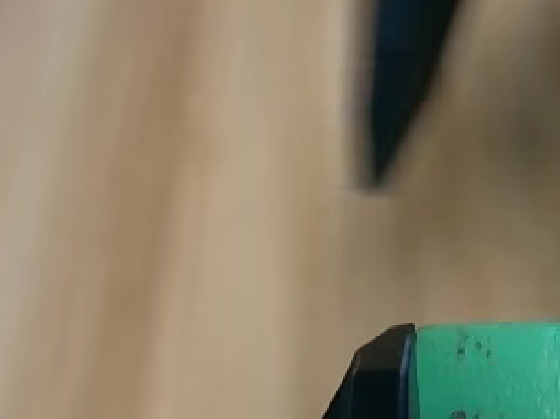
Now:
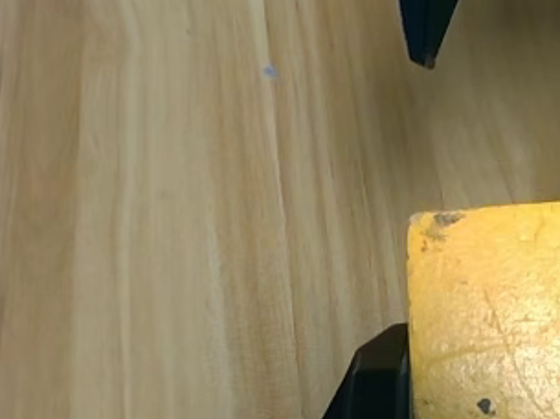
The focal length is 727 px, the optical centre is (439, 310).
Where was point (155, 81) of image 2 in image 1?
[238, 187]
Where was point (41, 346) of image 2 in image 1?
[115, 418]
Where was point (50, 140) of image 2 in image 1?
[142, 232]
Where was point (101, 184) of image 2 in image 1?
[182, 276]
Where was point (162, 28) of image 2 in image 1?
[249, 139]
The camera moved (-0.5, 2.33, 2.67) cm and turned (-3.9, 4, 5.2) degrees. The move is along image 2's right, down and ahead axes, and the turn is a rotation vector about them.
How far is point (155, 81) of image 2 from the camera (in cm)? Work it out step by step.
Same point in image 1: (238, 187)
Lens distortion: small
With the camera's turn undone = (238, 187) rotated by (3.9, -4, -5.2) degrees = (166, 154)
Shift in y = 154 − 81 = 73 px
Pixels from centre = 154 − 310 = -156 px
Depth = (focal length × move down − pixels from centre × move ahead) / shift = (727 × 2.33 − (-156) × 2.67) / 73 = (1693.91 − (-416.52)) / 73 = 2110.43 / 73 = 28.9 cm
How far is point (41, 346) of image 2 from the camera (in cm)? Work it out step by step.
Same point in image 1: (115, 418)
Lens distortion: small
With the camera's turn undone = (115, 418) rotated by (3.9, -4, -5.2) degrees = (65, 403)
Shift in y = 403 − 346 = 57 px
Pixels from centre = 403 − 310 = 93 px
Depth = (focal length × move down − pixels from centre × move ahead) / shift = (727 × 2.33 − 93 × 2.67) / 57 = (1693.91 − 248.31) / 57 = 1445.6 / 57 = 25.4 cm
